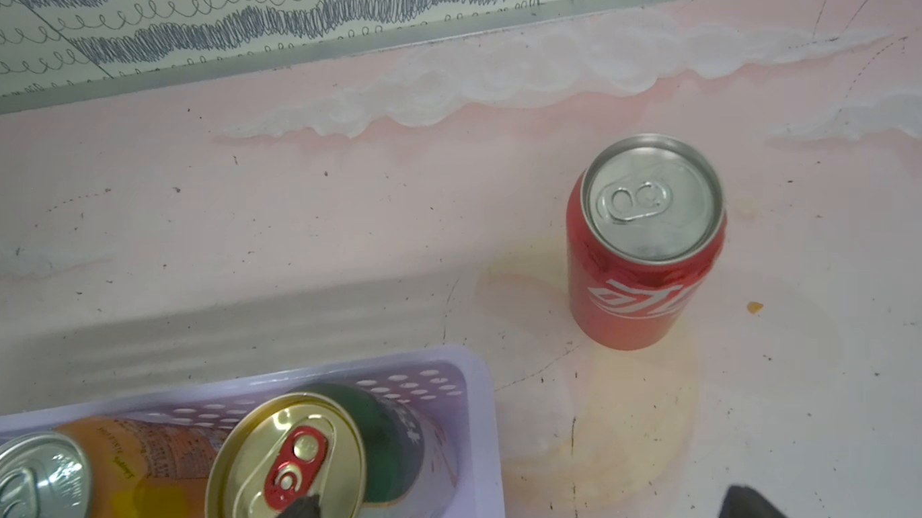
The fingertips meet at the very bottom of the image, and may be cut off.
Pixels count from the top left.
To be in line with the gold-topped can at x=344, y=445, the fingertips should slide 2 in left.
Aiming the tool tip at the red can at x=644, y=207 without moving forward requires 2 in right and 1 in up.
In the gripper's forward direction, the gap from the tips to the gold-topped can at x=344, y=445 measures 2 in.
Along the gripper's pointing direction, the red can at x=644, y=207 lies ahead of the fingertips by 4 in.
